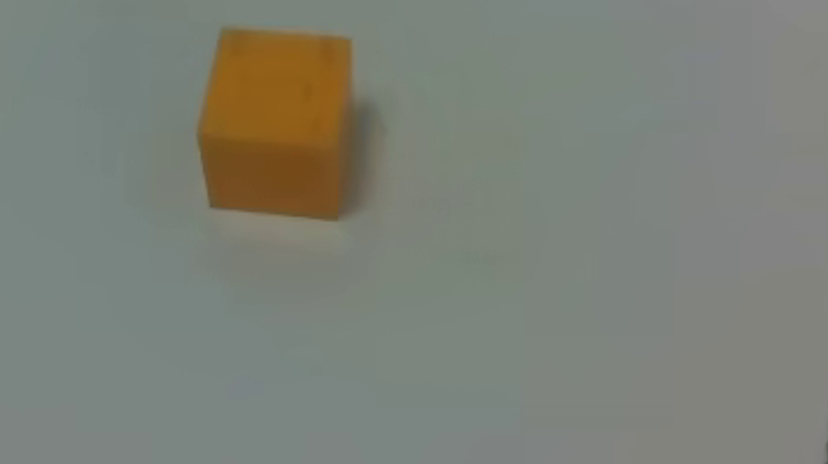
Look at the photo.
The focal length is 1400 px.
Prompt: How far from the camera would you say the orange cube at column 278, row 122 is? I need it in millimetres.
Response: 389

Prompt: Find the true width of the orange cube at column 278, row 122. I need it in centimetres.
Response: 4.2

